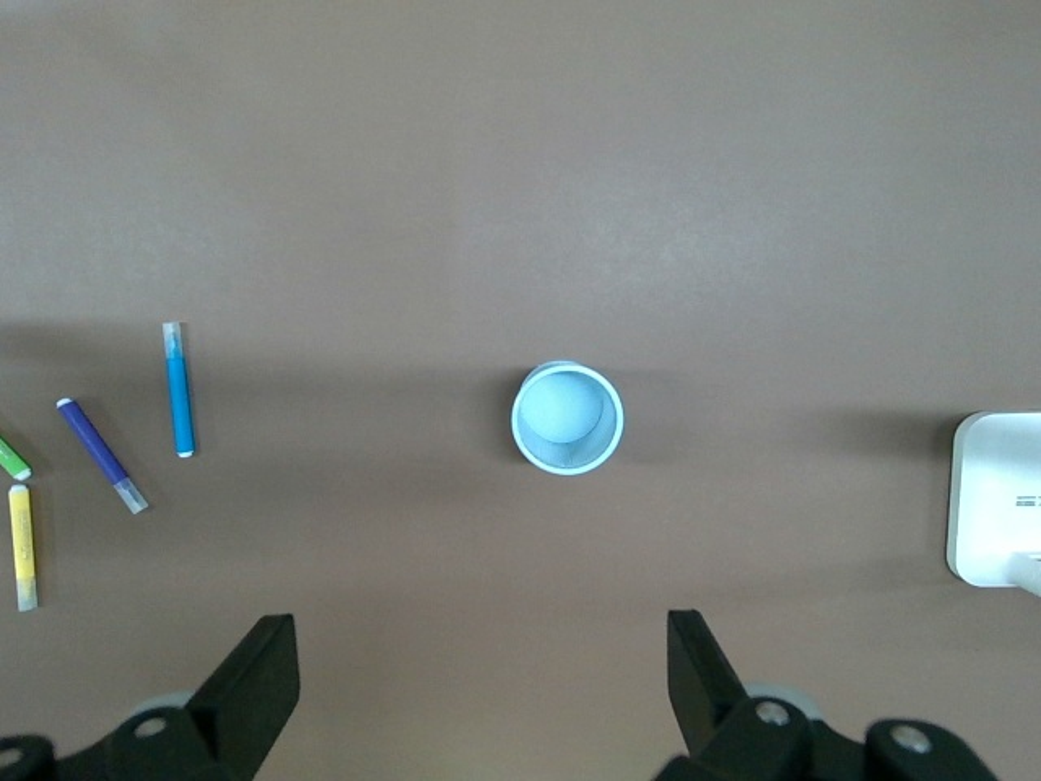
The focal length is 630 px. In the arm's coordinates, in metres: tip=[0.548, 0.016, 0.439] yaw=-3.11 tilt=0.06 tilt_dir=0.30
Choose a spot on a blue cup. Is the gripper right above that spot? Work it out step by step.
Blue cup: pixel (568, 417)
Where the gripper would land: (536, 395)
Offset right in the picture ≈ 0.030 m
Offset up in the picture ≈ -0.022 m
Picture right, in the arm's axes = (cos(yaw), sin(yaw)) = (cos(-3.11), sin(-3.11)) = (-1.000, -0.032)
Picture up, in the arm's axes = (-sin(yaw), cos(yaw)) = (0.032, -1.000)
Move = offset right × picture right + offset up × picture up = 0.030 × (-1.000, -0.032) + (-0.022) × (0.032, -1.000) = (-0.031, 0.021) m
New position = tip + move = (0.548, 0.016) + (-0.031, 0.021) = (0.517, 0.037) m
Distance to move = √((-0.031)² + 0.021²) = 0.037 m
Lined up (within 0.02 m)? 0.037 ≥ 0.02, so no
